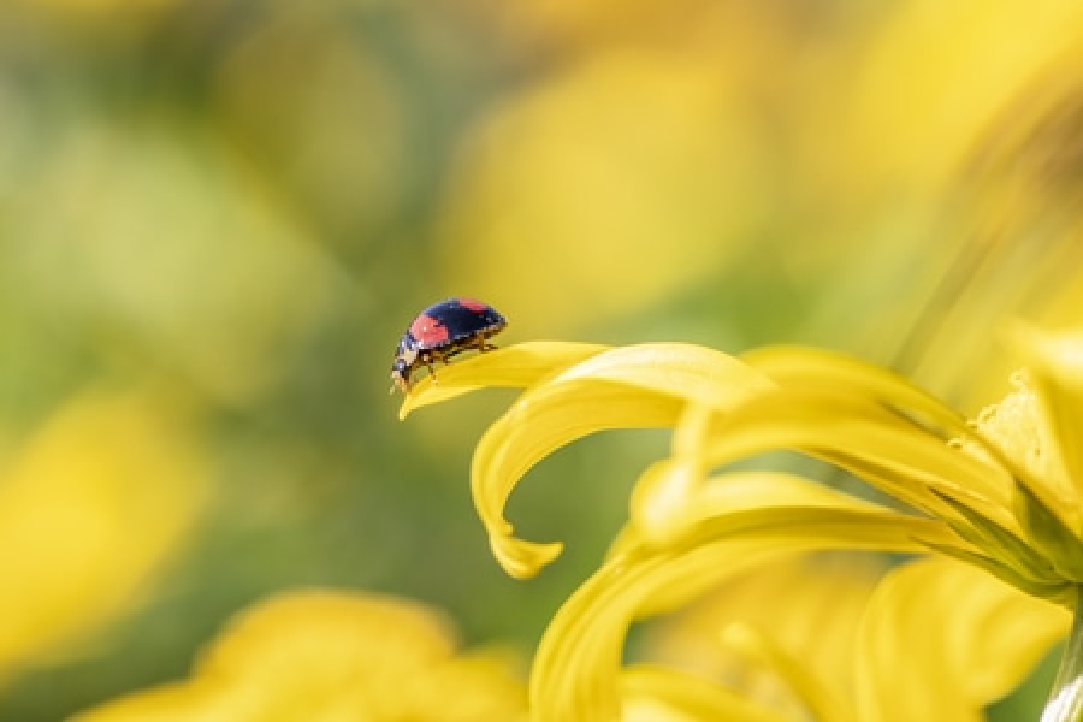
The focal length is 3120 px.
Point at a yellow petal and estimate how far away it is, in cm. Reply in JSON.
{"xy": [865, 448], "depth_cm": 14.2}
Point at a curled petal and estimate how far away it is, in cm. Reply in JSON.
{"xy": [588, 412], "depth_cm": 14.7}
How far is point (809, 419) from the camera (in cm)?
13.2
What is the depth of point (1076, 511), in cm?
14.7
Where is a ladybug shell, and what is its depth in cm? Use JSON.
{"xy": [444, 335], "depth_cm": 17.9}
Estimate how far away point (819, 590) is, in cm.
23.4
